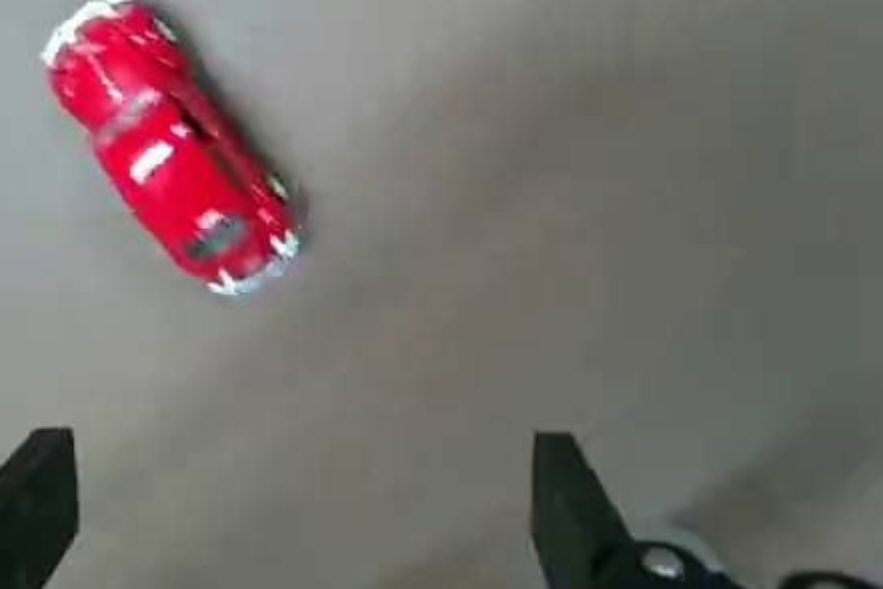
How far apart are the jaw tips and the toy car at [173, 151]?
13.3 centimeters
